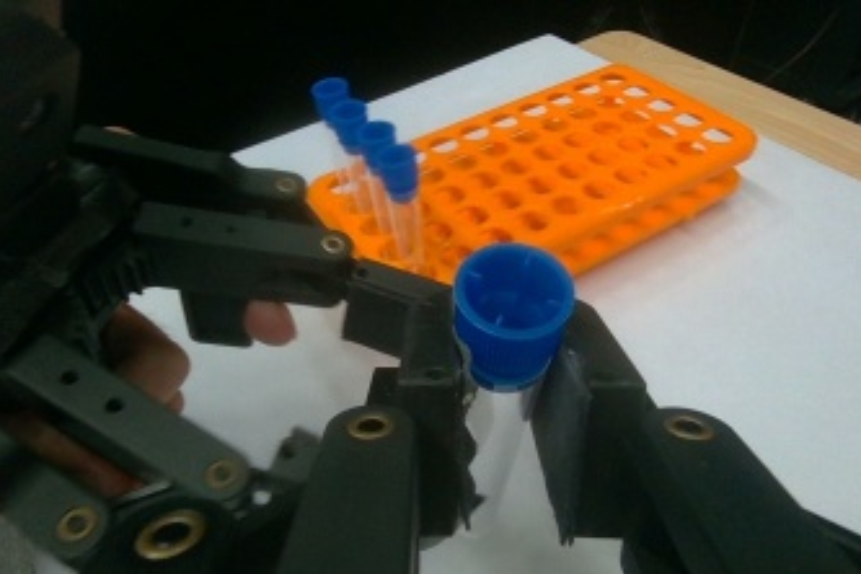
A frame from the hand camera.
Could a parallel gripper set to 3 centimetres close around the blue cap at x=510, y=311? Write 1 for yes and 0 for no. 1
